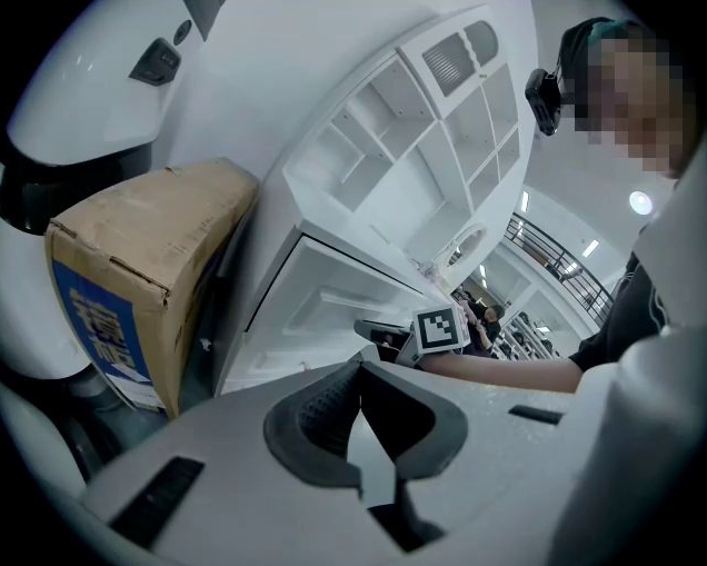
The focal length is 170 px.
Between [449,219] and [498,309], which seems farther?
[498,309]

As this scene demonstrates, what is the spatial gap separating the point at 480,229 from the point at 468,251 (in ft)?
1.041

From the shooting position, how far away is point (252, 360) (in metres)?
0.326

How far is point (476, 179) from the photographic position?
0.893 m

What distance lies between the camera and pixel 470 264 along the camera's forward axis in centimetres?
205.9

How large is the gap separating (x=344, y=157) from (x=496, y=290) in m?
5.175

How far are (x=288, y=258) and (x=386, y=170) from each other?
0.527 metres

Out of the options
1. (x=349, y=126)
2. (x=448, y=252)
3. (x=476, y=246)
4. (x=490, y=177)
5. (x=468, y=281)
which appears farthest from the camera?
(x=468, y=281)

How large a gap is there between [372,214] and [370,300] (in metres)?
0.724

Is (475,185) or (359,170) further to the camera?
(475,185)

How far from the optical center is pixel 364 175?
0.600m

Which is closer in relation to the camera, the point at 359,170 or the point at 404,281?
the point at 404,281

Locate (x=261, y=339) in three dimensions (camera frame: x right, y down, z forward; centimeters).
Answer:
(-17.2, 10.7, 28.4)

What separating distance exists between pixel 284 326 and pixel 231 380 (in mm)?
282

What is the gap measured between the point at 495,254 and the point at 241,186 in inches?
205.80

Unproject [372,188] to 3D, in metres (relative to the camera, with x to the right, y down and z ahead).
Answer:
(0.069, -0.338, 0.550)

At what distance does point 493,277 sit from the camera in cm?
388.4

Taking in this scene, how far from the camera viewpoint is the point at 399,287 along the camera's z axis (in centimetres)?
35.1

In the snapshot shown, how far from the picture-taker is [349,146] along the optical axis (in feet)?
1.982

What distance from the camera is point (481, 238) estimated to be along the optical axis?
1676 mm

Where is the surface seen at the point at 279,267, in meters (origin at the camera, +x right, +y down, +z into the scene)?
(-0.101, -0.021, 0.218)

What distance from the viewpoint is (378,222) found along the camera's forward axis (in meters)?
0.972

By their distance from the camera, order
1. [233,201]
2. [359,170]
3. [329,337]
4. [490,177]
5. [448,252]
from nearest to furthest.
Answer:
[233,201]
[329,337]
[359,170]
[490,177]
[448,252]
